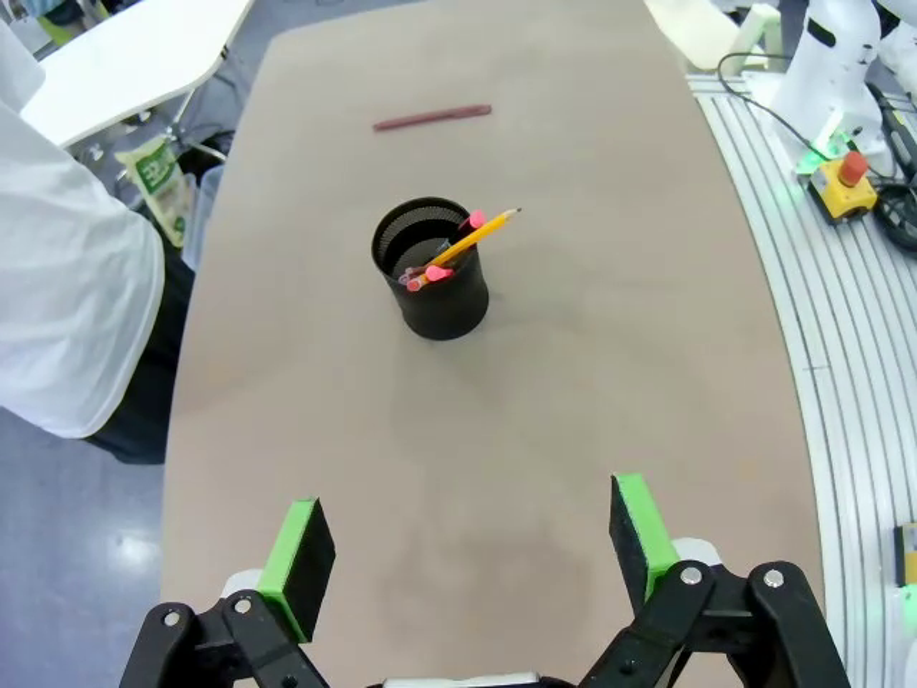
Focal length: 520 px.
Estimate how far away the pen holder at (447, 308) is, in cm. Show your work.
Real size ≈ 12.2 cm
Opposite edges: (411, 201), (447, 339)
Apparent size = √((447 - 411)² + (339 - 201)²) = 143 px
Distance from the camera = focal length × real size / apparent size = 520 × 12.2 / 143 = 44.4 cm
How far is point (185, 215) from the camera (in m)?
1.58
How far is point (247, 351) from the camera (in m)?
0.49
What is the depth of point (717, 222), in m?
0.47
